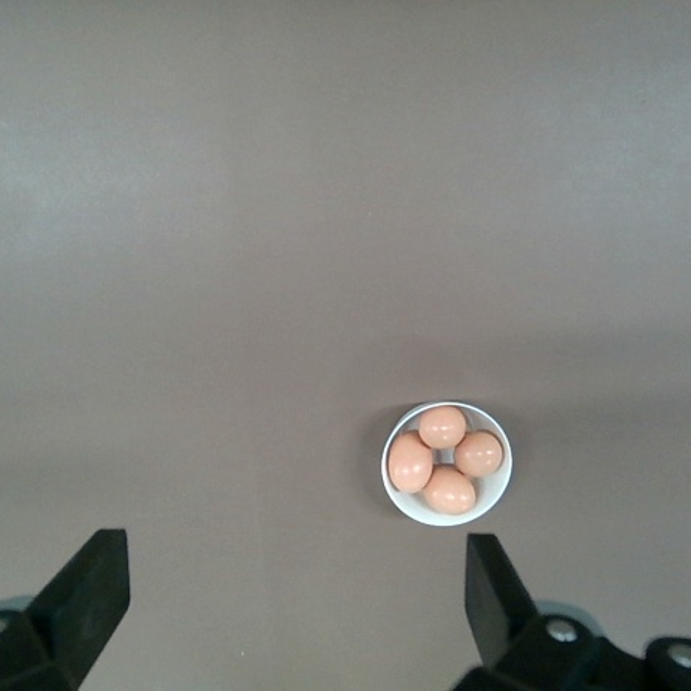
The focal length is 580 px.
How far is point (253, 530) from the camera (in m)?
0.577
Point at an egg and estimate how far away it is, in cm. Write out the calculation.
Position in the image: (411, 456)
Edge pixels: (410, 432), (410, 492)
Size in the image = 492 − 432 = 60 px
Real size ≈ 5.3 cm
Distance = focal length × real size / size in the image = 580 × 5.3 / 60 = 51.2 cm
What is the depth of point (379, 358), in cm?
54.9
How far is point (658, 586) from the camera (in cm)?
59.0
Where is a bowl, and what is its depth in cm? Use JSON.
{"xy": [490, 486], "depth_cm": 52.8}
